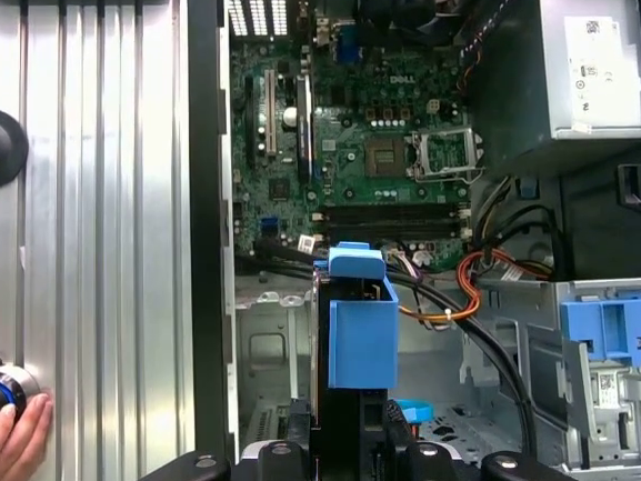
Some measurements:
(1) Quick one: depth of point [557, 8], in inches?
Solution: About 12.9 inches.
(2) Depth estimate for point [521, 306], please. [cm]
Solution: About 36.0 centimetres.
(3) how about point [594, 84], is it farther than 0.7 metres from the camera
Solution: No.
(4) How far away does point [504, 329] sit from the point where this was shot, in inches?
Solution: About 15.1 inches.
